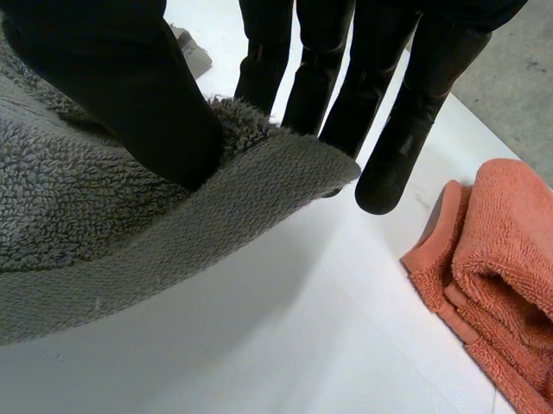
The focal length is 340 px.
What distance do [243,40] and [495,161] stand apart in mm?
274

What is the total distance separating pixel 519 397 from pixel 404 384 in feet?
0.315

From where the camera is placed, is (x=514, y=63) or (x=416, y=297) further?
(x=514, y=63)

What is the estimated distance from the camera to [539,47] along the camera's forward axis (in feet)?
1.705

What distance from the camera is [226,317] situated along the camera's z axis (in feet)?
0.551

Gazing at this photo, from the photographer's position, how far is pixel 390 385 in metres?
0.193

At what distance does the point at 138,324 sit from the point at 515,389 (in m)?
0.247

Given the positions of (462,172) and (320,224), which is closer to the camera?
(320,224)

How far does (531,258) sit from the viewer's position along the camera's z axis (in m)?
0.207

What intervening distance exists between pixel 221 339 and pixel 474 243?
0.174 metres

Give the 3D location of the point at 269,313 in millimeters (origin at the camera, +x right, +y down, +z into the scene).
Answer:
(-2, 58, 180)

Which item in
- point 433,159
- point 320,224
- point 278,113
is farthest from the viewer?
point 433,159

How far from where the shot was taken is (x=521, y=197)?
0.289 m

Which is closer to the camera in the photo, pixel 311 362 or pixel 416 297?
pixel 311 362

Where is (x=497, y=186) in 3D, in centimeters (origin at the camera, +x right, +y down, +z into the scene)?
(19.0, -1.5, 28.7)

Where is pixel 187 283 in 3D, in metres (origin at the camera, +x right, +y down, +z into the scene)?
(-0.043, 0.039, 0.168)

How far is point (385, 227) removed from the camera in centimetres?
27.2

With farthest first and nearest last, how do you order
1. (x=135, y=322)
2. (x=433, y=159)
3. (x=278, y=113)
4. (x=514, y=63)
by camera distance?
(x=514, y=63) → (x=433, y=159) → (x=278, y=113) → (x=135, y=322)

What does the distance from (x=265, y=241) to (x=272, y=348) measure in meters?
0.061

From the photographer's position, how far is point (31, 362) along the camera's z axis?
0.408 ft

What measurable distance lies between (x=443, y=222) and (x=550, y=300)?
99mm

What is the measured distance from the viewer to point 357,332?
0.662 ft

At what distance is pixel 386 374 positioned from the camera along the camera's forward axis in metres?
0.196
